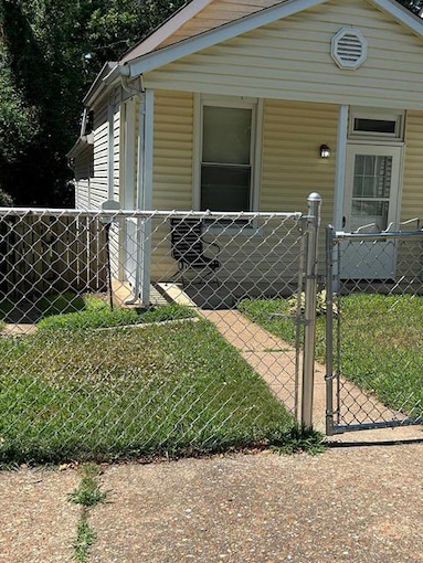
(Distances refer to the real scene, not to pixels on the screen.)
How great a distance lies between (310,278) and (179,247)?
661 centimetres

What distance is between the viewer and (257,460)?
4084mm

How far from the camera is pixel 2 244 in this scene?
34.7ft

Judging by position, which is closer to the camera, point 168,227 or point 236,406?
point 236,406

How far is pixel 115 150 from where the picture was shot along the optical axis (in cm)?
1138

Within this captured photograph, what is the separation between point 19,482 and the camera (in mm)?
3772

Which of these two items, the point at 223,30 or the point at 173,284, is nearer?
the point at 223,30

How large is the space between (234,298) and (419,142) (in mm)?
4678

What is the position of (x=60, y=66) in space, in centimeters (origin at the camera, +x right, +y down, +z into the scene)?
(-590, -842, 2736)

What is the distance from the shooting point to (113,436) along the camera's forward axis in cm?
425

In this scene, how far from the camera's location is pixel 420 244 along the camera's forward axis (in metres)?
11.9

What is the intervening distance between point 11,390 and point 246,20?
5889 mm

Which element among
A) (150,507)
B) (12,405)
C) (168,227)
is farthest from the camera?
(168,227)

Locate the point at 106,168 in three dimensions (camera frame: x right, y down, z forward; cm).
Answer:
(-193, -209, 1282)

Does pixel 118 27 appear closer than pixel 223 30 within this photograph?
No

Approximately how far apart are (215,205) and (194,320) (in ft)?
11.1

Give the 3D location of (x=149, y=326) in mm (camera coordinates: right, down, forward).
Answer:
(-675, 493, 7581)

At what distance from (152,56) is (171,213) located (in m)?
4.92

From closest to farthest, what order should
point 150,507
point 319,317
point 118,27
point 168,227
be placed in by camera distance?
point 150,507, point 319,317, point 168,227, point 118,27

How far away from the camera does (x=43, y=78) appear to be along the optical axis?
2713cm

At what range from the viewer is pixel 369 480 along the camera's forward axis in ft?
12.4

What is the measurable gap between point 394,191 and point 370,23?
3.18 metres

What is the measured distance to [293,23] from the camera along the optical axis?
9.10 metres
